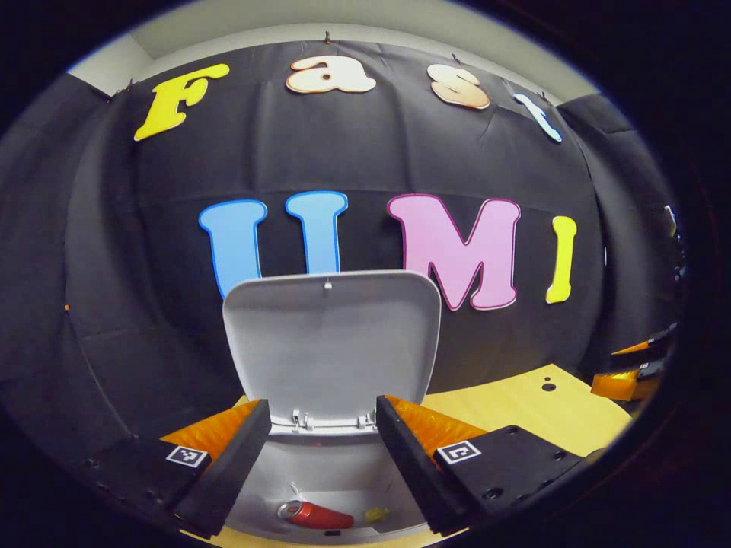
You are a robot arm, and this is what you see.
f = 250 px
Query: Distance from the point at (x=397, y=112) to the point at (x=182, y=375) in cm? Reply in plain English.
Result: 97.6 centimetres
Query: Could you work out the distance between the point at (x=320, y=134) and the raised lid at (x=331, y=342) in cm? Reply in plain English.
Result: roughly 45.9 centimetres
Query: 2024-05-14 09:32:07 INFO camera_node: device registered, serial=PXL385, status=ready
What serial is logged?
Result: The logged serial is PXL385.
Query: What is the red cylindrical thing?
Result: A drink can.
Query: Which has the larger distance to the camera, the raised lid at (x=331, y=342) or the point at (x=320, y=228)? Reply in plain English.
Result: The point at (x=320, y=228) sits farther back.
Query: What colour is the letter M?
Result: The letter M is pink.
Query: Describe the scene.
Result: A two-fingered gripper reaches toward an open grey container on a light wooden table, with a few small items inside it. Behind it, a black cloth hangs on the wall with large colourful letters attached, seen through a round fisheye view.
